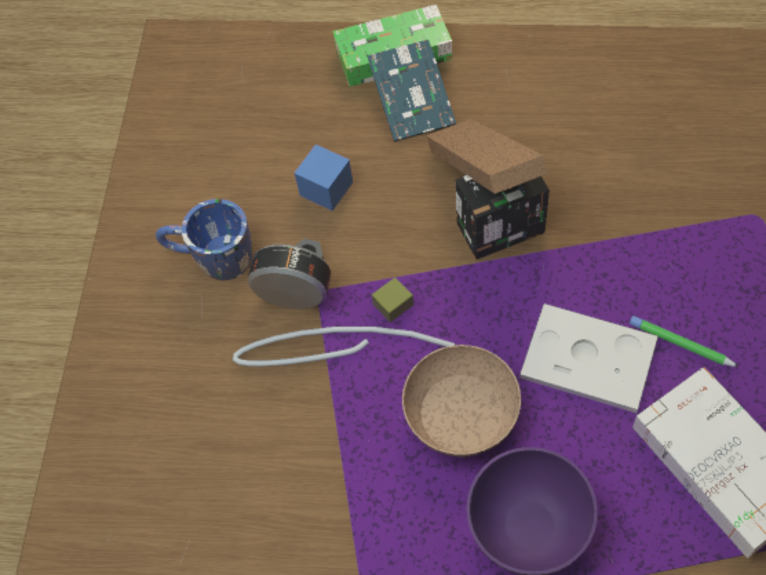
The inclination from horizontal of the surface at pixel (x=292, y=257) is 13 deg.
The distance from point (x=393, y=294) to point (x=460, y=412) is 14.9 centimeters.
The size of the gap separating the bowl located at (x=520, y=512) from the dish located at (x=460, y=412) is 1.7 centimeters.
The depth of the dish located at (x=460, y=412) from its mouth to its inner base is 3.6 centimeters.
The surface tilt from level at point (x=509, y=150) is 40 deg.
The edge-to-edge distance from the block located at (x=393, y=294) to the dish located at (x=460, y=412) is 7.2 centimeters.
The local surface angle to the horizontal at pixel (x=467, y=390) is 0 deg.
